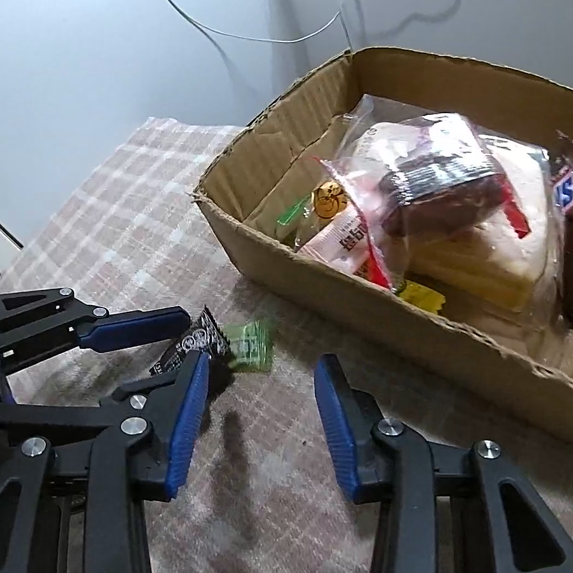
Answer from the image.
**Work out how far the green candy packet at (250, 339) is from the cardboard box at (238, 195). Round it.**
Roughly 3 inches in a straight line.

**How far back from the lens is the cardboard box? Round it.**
I'd estimate 7 inches.

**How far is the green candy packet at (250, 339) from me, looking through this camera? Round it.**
It's roughly 6 inches from the lens.

